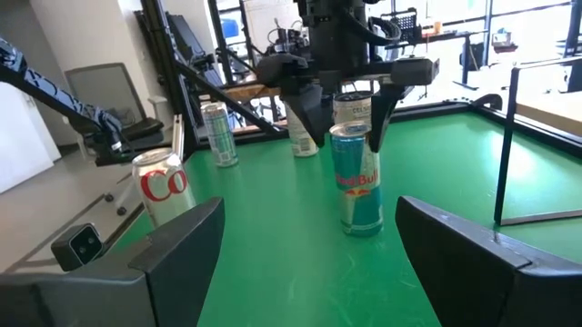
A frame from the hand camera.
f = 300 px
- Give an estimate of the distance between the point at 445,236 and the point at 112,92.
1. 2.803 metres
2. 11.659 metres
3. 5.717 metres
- 1.
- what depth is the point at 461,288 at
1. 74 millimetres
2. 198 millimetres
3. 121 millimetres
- 1.
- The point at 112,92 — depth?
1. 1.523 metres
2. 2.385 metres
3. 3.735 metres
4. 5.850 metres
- 2.
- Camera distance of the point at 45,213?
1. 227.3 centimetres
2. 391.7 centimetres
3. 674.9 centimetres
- 1.
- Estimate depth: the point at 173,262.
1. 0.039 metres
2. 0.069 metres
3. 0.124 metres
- 2.
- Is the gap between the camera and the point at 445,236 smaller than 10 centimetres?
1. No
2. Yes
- 2.
